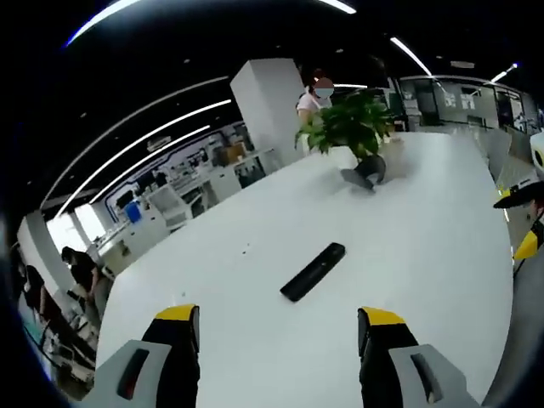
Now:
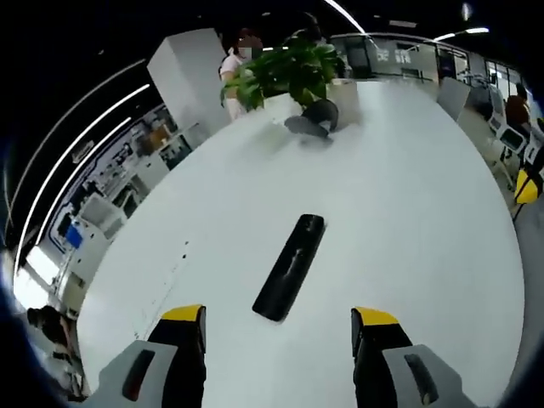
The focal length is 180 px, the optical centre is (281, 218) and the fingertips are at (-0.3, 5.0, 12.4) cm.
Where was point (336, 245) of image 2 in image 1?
[352, 266]
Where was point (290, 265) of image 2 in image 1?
[314, 270]
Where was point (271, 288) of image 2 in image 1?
[297, 281]
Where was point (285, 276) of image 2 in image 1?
[309, 276]
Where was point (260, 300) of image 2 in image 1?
[288, 286]
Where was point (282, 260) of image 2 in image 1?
[310, 267]
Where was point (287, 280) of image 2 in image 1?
[310, 279]
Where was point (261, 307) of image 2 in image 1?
[286, 291]
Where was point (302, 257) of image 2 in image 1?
[323, 268]
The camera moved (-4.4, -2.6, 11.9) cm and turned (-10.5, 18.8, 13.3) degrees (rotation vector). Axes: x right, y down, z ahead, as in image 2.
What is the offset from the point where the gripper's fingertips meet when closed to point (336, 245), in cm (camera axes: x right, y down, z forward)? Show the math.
Same point in image 1: (352, 266)
Lens distortion: too large to triangulate
Depth: about 22.4 cm
Right of the camera: about 7.1 cm
Down from the camera: about 3.4 cm
From the fingertips = (right, down, depth) - fingertips = (7.1, 3.4, 22.4) - (-0.3, 5.0, 12.4) = (7.4, -1.6, 10.0) cm
Would closing now pinch that exact spot? no
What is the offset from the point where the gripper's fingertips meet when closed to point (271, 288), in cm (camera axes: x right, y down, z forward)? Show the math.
Same point in image 1: (297, 281)
Lens distortion: small
Corrected for the turn = (297, 281) rotated by (10.5, -18.8, -13.3) degrees = (248, 248)
Disparity in y = 248 - 288 = -40 px
Pixels from centre = 248 - 218 = 30 px
Depth = (focal length * move down - pixels from centre * move ahead) / disparity = (180 * (-2.6) - 30 * 11.9) / (-40) = (-468 - 357) / (-40) = -825 / (-40) = 20.6 cm
Right of the camera: about -1.2 cm
Down from the camera: about 8.5 cm
From the fingertips = (right, down, depth) - fingertips = (-1.2, 8.5, 20.6) - (-0.3, 5.0, 12.4) = (-0.9, 3.5, 8.2) cm
Would closing now pinch that exact spot? no
